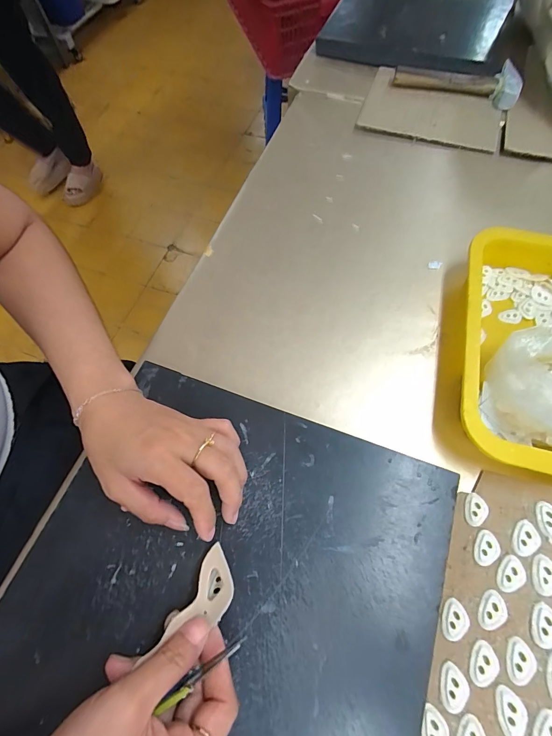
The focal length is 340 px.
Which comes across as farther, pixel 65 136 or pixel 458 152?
pixel 65 136

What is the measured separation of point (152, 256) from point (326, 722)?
142.9cm

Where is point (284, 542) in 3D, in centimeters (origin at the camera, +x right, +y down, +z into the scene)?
(0.6, 13.6, 26.7)

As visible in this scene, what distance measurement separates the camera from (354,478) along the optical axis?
0.934 ft

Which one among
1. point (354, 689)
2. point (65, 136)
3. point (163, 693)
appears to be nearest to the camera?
point (163, 693)

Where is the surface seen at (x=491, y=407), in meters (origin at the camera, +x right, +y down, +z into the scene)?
(0.202, 0.037, 0.319)

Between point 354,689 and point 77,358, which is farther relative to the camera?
point 77,358

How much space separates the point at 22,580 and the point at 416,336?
0.41 m

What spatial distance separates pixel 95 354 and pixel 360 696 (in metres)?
0.31

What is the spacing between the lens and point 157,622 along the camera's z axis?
247 mm

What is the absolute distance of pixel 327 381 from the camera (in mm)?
350

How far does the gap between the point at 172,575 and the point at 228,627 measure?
55 millimetres

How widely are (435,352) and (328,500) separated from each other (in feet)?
0.63

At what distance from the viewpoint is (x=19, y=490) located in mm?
307

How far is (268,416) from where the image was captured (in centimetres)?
30.9

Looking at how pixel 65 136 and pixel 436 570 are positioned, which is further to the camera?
pixel 65 136

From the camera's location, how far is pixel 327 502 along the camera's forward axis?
0.28 metres

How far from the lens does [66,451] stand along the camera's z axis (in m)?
0.32

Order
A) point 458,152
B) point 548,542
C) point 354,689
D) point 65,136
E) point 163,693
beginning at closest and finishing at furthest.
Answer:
point 163,693 < point 354,689 < point 548,542 < point 458,152 < point 65,136

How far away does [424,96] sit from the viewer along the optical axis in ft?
1.73

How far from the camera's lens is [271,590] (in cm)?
25.2

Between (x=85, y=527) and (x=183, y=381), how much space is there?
0.468 ft

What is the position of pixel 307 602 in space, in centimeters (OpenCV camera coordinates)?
(2.3, 17.1, 24.9)
